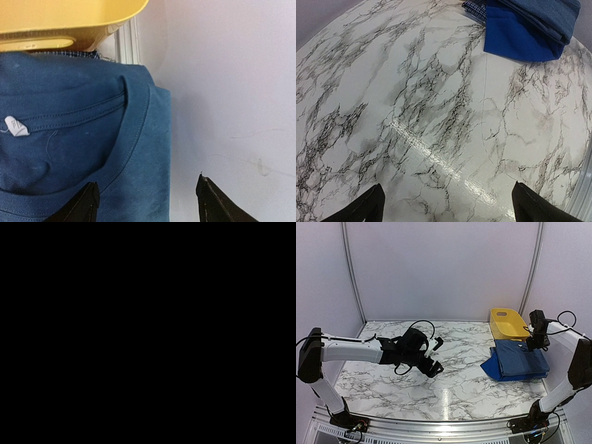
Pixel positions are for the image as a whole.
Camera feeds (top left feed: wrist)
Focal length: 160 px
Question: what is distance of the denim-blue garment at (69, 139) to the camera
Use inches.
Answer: 4.3

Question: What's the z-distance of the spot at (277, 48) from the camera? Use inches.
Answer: 3.9

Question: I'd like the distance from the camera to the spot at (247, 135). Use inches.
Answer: 5.3

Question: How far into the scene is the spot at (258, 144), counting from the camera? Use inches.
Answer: 4.9

